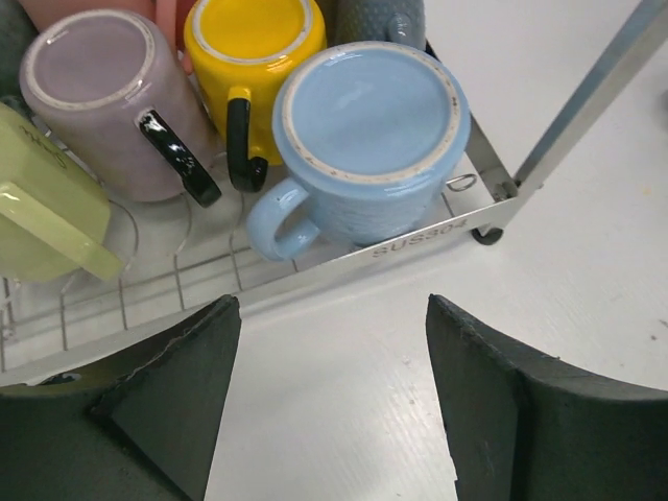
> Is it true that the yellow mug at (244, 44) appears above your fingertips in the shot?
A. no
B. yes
B
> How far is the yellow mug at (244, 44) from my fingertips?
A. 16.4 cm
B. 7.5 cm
A
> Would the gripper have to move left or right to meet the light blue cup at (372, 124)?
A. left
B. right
B
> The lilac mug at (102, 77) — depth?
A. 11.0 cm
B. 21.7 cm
B
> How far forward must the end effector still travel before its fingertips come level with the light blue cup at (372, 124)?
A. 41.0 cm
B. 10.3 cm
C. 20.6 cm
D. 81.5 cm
B
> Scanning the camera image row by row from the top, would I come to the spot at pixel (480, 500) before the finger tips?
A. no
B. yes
A
